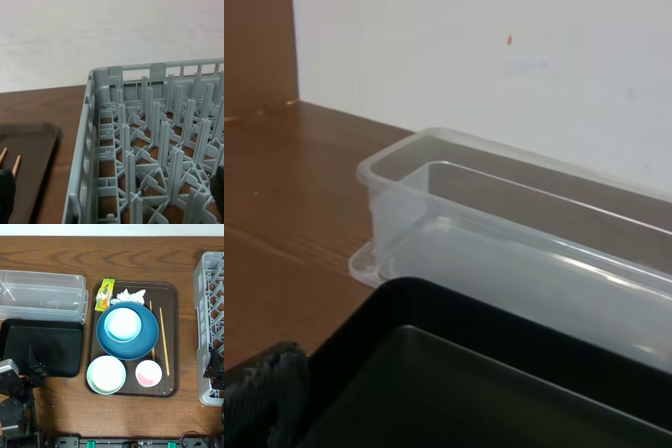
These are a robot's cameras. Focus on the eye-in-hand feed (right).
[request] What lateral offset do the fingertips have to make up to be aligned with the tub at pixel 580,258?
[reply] Right 5.5 cm
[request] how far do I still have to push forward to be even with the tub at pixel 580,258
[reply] 15.4 cm
